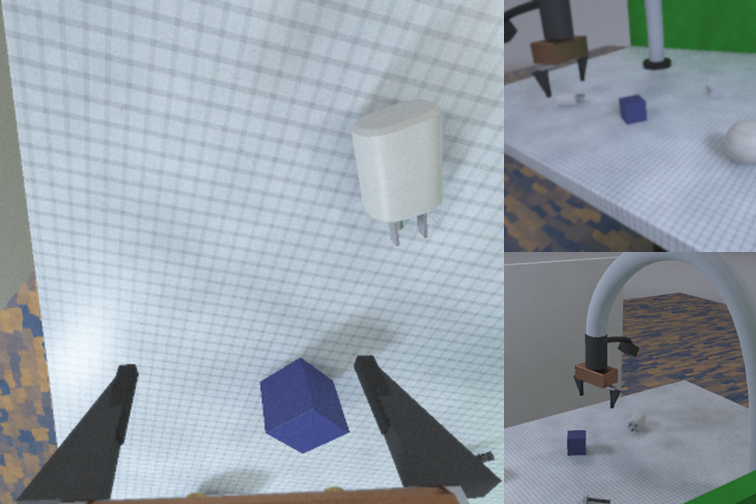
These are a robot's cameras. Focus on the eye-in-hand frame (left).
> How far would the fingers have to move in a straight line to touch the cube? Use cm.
The cube sits 9.8 centimetres from the gripper's fingertips.
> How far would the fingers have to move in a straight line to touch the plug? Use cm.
The plug sits 10.1 centimetres from the gripper's fingertips.
